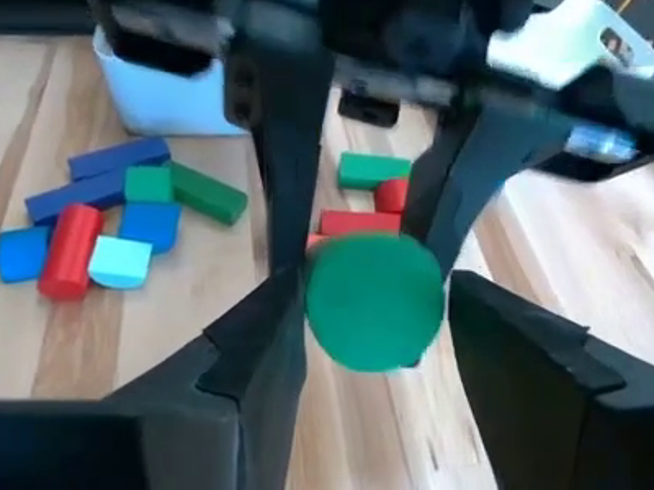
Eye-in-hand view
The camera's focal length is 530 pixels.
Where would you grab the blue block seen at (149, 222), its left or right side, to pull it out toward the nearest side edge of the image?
left
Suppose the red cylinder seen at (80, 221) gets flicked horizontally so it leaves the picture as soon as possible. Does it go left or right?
left
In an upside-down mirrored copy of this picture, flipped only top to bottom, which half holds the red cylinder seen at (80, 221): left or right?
left
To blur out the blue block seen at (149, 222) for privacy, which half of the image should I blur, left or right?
left
